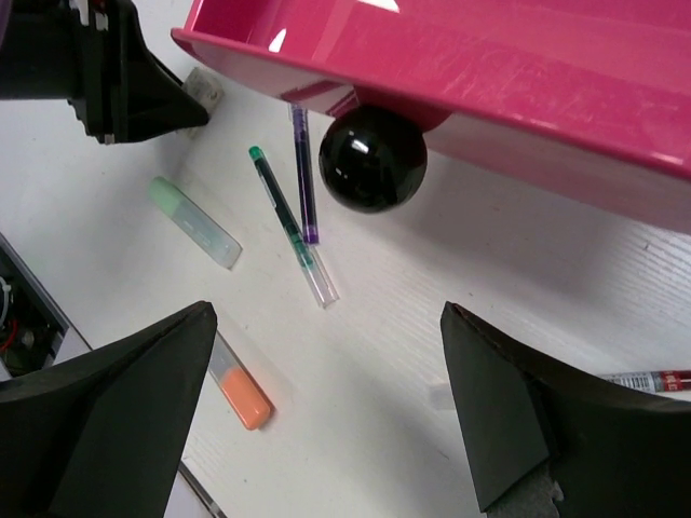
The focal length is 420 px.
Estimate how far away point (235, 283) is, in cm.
34.3
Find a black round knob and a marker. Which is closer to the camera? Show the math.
Black round knob: pixel (373, 151), depth ≈ 11.5 cm
Marker: pixel (313, 269), depth ≈ 30.1 cm
Comparison: 11.5 < 30.1
Closer to the camera: black round knob
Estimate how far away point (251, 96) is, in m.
0.352
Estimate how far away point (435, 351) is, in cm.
25.9
